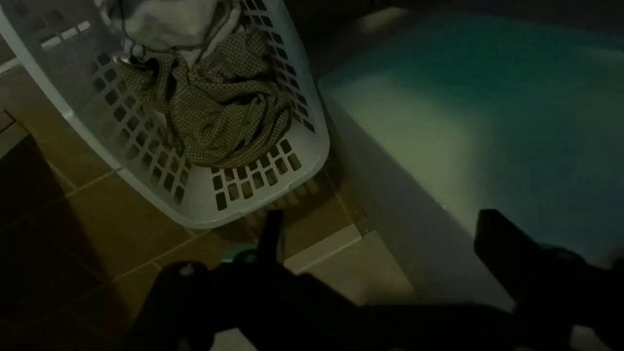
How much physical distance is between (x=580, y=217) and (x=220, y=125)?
0.61 meters

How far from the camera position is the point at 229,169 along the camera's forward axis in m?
0.78

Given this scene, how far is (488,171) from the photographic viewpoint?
32.0cm

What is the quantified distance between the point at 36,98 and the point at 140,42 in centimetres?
36.4

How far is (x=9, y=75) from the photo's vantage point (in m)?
0.78

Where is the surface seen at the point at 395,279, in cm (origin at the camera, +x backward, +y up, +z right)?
(-103.2, -29.5, 23.4)

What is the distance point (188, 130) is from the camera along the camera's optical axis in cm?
72.3

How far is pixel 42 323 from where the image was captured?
112.1cm

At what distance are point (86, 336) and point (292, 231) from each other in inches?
30.20

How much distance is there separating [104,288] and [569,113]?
1256mm

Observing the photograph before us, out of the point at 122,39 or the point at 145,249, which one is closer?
the point at 122,39

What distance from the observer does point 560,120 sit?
0.32m

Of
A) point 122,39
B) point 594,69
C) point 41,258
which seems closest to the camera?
point 594,69

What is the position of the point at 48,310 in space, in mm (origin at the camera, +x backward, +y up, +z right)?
(-1102, -411, -819)

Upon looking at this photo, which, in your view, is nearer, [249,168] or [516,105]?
[516,105]

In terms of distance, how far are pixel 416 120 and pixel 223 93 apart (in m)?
0.42

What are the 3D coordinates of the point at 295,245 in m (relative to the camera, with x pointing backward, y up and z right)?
(-1.247, -0.240, -0.067)

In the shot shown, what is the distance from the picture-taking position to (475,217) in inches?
11.88

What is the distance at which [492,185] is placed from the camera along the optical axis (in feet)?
1.02

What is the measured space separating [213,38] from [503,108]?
52.0 centimetres

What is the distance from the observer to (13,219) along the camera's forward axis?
93.2 cm

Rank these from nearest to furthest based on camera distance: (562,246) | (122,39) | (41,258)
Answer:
(562,246), (122,39), (41,258)

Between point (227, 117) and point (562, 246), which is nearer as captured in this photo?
point (562, 246)
